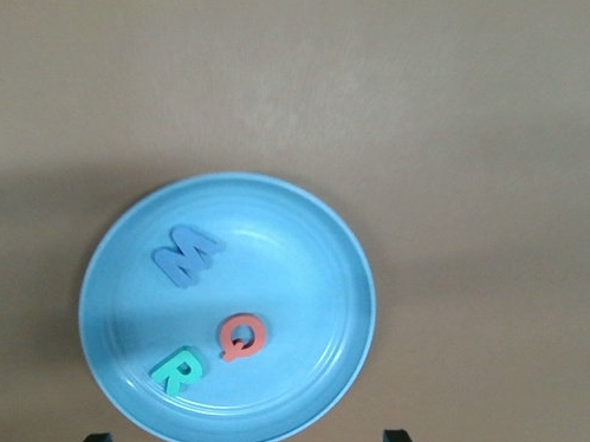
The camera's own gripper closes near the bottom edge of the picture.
If the jaws kept going straight ahead, would they pass within 4 cm of the blue plate located at (290,240)?
Answer:
no
How far in the gripper's pointing direction does the blue plate located at (290,240) lie beyond the fingertips? A rough figure will do.
Answer:
approx. 16 cm
